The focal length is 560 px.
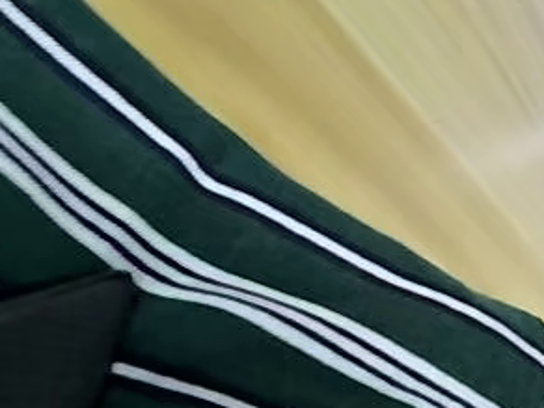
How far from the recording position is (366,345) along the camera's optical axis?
4.72 inches

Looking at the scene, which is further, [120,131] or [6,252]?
[120,131]

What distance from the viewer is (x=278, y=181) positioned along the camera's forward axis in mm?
123

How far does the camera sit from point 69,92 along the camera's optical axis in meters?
0.105

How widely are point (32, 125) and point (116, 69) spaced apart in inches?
0.76

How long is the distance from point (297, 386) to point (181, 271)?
2.9 centimetres

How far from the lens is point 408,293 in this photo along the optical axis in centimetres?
13.4

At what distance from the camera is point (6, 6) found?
103 mm

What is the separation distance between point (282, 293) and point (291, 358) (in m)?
0.022

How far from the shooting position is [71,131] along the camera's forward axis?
0.340 ft

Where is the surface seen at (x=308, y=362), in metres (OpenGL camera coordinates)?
(0.007, -0.029, -0.102)

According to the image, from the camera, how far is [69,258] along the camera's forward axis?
8.2 cm

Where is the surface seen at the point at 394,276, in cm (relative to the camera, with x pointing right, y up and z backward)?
(3.0, -1.8, -13.4)

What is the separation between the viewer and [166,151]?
4.34 inches

